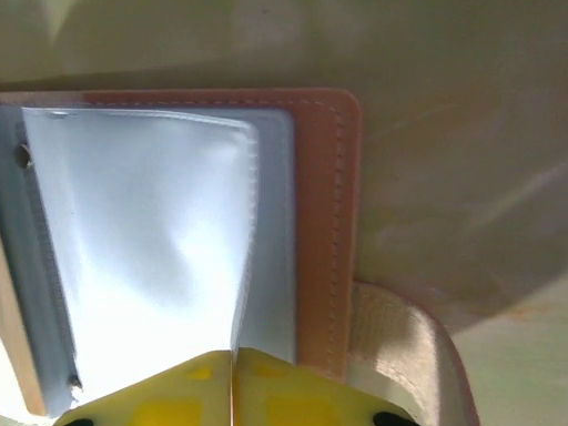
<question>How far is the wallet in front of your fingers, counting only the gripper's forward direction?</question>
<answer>2.8 cm</answer>
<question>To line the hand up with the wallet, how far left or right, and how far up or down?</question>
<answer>Left by 4.1 cm / up by 1.6 cm</answer>
